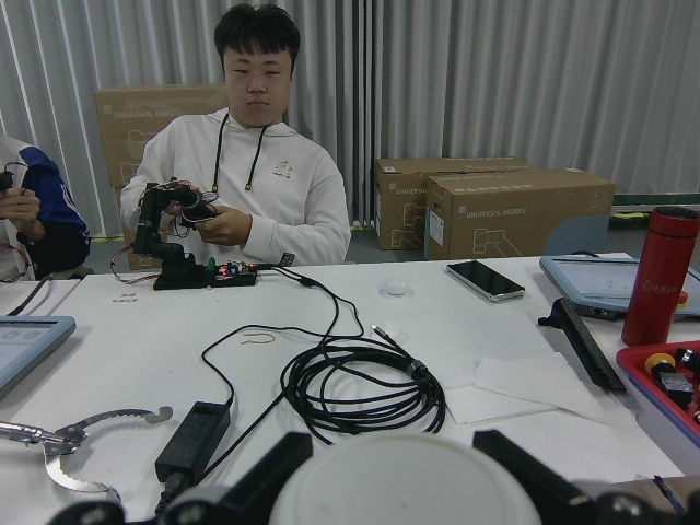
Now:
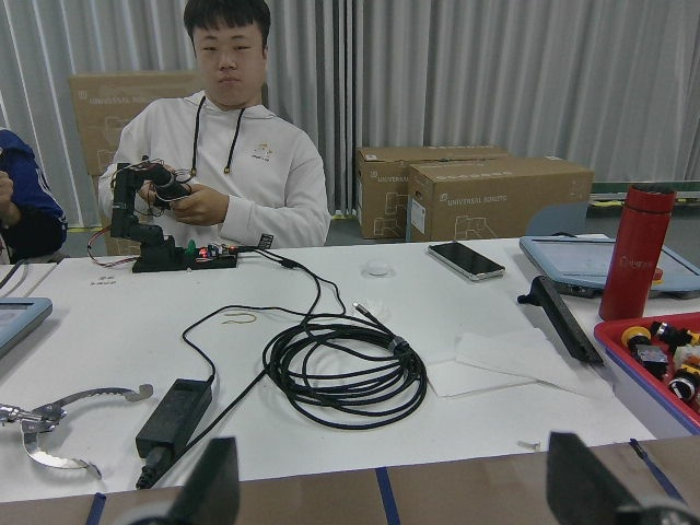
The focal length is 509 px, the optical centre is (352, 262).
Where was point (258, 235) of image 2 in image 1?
[280, 254]
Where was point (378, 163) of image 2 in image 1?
[397, 175]
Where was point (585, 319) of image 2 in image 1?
[607, 344]
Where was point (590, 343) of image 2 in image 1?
[612, 370]
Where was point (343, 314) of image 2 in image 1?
[361, 336]
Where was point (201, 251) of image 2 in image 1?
[221, 268]
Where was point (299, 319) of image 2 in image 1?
[317, 341]
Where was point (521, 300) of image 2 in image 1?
[541, 322]
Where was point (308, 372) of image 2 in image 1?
[326, 396]
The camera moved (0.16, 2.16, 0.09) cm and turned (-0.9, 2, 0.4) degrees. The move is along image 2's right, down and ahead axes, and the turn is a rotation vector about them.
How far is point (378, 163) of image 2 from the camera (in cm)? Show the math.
Match in image 1: (397, 175)
Lens distortion: small
Corrected for the turn = (397, 175) rotated by (0.9, -2, -0.4) degrees = (379, 167)
Parallax in y = 167 - 163 = 4 px, too small to triangulate
Depth by eye ≈ 292.5 cm
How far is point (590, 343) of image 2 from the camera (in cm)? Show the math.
Match in image 1: (612, 370)
Lens distortion: small
Corrected for the turn = (612, 370) rotated by (0.9, -2, -0.4) degrees = (590, 358)
Parallax in y = 358 - 343 = 15 px
Pixels from centre = 358 - 262 = 96 px
Depth = (focal length * move down - pixels from centre * move ahead) / parallax = (509 * 2.16 - 96 * 0.09) / 15 = (1099.44 - 8.64) / 15 = 1090.8 / 15 = 72.7 cm
